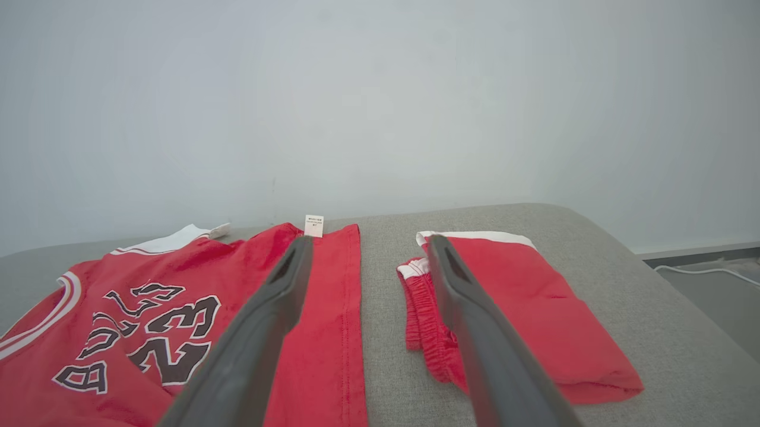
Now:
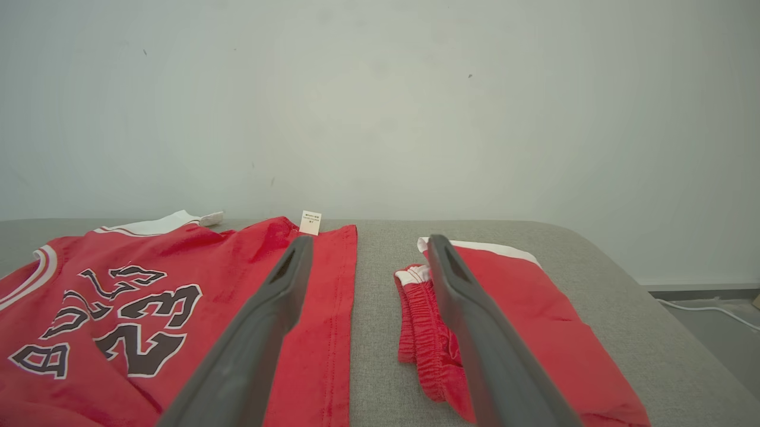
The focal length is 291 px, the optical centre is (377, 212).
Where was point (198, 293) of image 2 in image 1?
[217, 303]
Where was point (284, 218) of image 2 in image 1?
[288, 224]
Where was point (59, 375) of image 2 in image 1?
[101, 390]
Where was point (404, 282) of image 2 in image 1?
[406, 276]
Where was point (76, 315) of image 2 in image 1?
[107, 335]
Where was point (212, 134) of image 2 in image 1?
[210, 147]
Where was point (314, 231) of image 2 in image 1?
[318, 233]
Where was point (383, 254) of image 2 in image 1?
[386, 249]
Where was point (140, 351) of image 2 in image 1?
[171, 361]
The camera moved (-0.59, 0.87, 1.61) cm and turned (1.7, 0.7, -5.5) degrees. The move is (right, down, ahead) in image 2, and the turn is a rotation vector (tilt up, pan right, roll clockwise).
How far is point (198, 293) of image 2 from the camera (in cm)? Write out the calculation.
Match in image 1: (217, 303)
Lens distortion: small
Corrected for the turn = (217, 303) rotated by (-1.7, -0.7, 5.5) degrees = (202, 297)
Parallax in x = 202 - 198 = 4 px, too small to triangulate
Depth by eye ≈ 26.4 cm
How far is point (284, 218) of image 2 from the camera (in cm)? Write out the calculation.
Match in image 1: (288, 224)
Lens distortion: small
Corrected for the turn = (288, 224) rotated by (-1.7, -0.7, 5.5) degrees = (283, 224)
Parallax in y = 224 - 218 = 6 px, too small to triangulate
Depth by eye ≈ 36.3 cm
